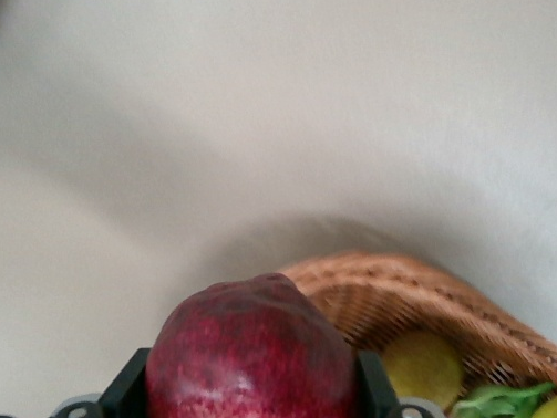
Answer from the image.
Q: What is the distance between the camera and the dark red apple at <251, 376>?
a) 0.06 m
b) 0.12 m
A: b) 0.12 m
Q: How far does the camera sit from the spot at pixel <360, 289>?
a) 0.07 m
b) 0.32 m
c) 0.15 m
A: b) 0.32 m
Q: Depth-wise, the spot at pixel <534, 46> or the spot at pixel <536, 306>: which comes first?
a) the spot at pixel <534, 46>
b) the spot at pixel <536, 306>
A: a) the spot at pixel <534, 46>
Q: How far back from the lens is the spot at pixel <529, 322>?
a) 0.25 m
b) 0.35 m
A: b) 0.35 m
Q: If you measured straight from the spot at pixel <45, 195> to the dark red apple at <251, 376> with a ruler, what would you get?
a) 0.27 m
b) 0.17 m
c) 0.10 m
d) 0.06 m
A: a) 0.27 m
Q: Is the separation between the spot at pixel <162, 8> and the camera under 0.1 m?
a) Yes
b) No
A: b) No
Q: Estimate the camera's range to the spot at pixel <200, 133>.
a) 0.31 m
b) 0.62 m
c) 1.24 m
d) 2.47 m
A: a) 0.31 m
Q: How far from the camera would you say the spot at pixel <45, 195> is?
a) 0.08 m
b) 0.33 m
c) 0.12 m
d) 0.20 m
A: b) 0.33 m
